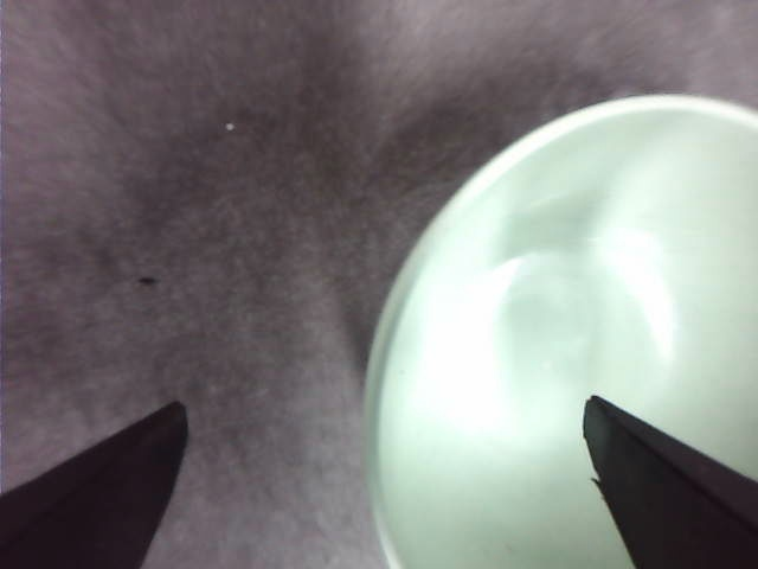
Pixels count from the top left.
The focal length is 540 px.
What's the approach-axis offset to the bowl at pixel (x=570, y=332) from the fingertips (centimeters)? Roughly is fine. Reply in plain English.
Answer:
To be level with the bowl at pixel (x=570, y=332), the gripper must still advance 5 cm.
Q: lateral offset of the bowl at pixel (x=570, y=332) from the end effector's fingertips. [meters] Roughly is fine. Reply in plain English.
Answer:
In the left-right direction, the bowl at pixel (x=570, y=332) is displaced from the claw by 0.06 m right.
